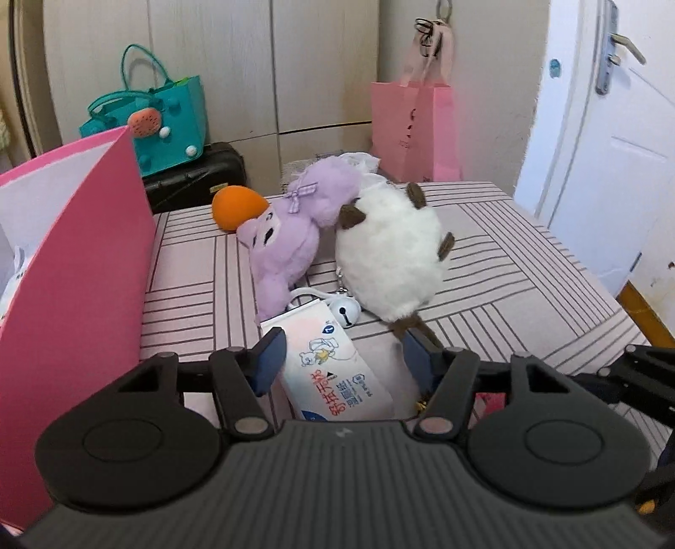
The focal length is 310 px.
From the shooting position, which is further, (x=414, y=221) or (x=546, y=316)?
(x=546, y=316)

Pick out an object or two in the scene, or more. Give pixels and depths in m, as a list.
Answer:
- tissue pack (333, 372): 0.153 m
- purple plush (291, 237): 0.198 m
- pink paper bag (80, 270): 0.115 m
- orange ball (236, 208): 0.260 m
- small white bell (347, 313): 0.195 m

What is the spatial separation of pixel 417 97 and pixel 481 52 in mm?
204

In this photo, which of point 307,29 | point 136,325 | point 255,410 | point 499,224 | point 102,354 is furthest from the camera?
point 307,29

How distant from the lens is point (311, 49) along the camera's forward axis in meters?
0.80

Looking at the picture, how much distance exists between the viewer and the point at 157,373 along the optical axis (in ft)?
0.26

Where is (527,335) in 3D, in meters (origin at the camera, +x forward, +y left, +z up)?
(0.196, -0.135, -0.054)

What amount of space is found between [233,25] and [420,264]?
0.89 meters

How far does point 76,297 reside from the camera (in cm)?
10.6

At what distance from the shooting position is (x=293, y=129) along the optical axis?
953 millimetres

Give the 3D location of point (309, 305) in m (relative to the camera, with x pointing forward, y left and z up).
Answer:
(0.187, 0.019, -0.027)

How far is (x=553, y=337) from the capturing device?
19.3 cm

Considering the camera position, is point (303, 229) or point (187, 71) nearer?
point (303, 229)

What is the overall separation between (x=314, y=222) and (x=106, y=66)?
0.90 meters

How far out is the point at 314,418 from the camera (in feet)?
0.43

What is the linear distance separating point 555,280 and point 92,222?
355 mm

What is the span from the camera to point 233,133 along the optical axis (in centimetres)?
87.7

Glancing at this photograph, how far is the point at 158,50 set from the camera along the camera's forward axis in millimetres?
619
